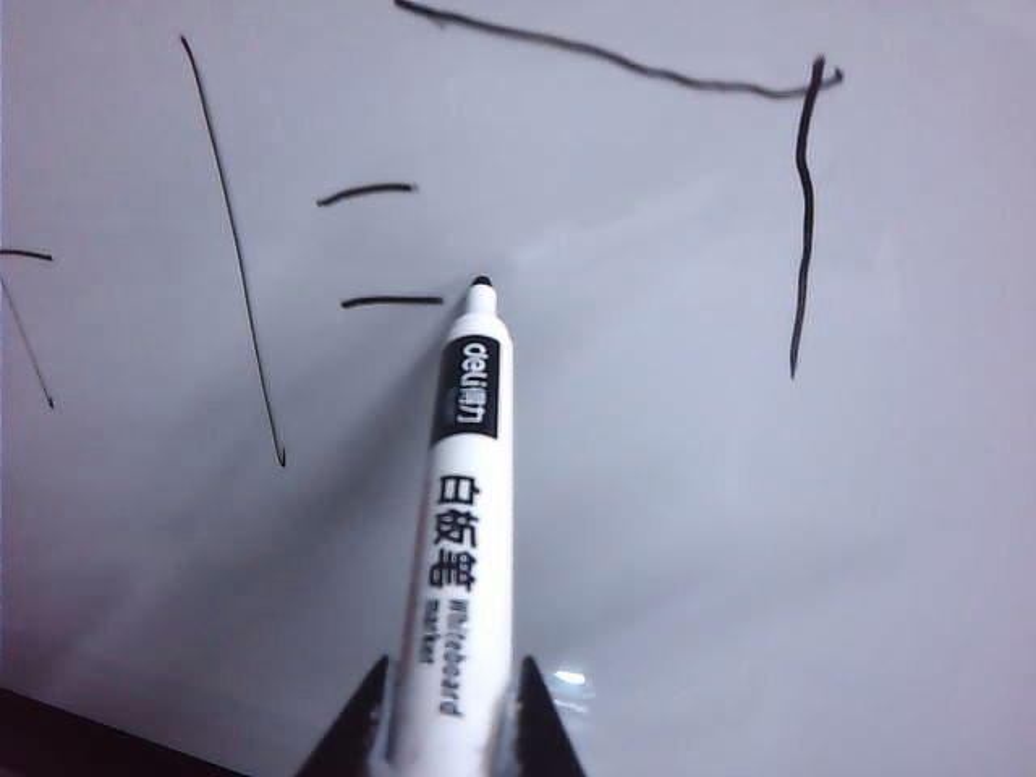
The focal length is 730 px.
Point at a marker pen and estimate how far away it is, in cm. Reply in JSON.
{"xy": [455, 656], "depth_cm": 9.2}
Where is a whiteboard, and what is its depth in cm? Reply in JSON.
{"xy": [779, 567], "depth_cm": 19.6}
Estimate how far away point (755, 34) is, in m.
0.13
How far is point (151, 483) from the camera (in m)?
0.27
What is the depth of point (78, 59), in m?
0.18
